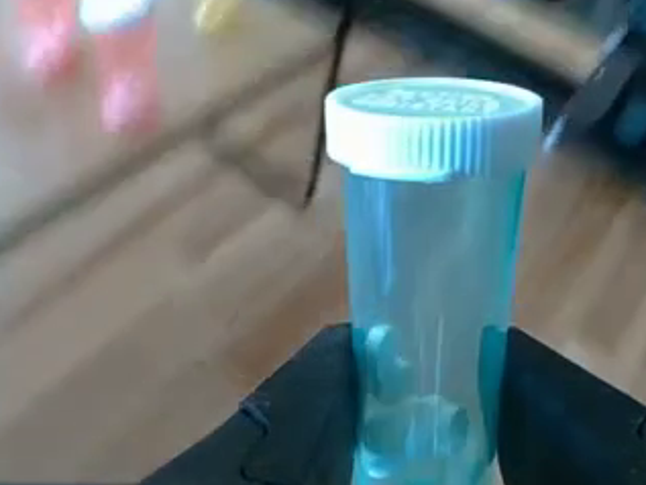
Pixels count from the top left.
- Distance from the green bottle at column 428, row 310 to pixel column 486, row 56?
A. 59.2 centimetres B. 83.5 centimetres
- A
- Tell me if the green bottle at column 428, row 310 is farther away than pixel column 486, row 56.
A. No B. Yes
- A
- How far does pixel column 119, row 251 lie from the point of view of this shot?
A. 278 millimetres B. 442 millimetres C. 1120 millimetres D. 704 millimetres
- B
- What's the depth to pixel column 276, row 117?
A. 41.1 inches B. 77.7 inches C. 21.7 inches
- C
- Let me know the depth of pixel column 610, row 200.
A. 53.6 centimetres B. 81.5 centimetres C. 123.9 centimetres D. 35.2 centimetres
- A
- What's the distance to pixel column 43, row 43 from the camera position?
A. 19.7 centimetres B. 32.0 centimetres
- B
